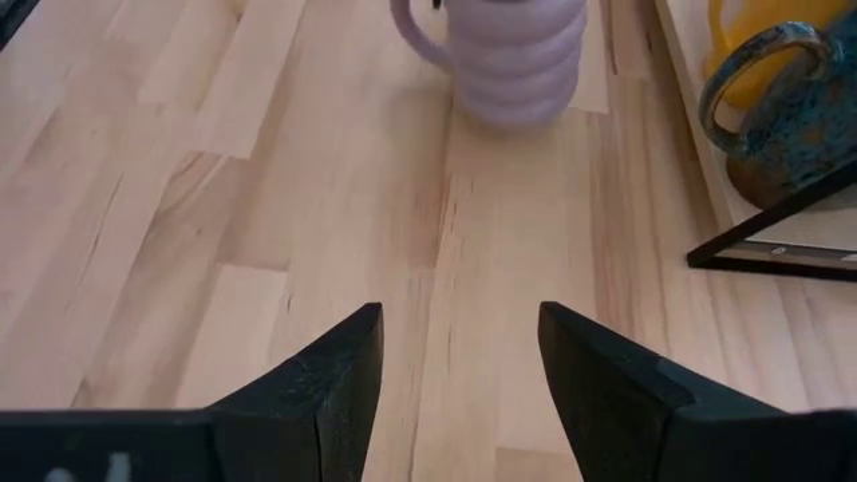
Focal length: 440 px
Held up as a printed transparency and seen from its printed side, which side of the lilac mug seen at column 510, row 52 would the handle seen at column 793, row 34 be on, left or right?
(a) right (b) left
(a) right
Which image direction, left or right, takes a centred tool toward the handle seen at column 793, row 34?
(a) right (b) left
(a) right
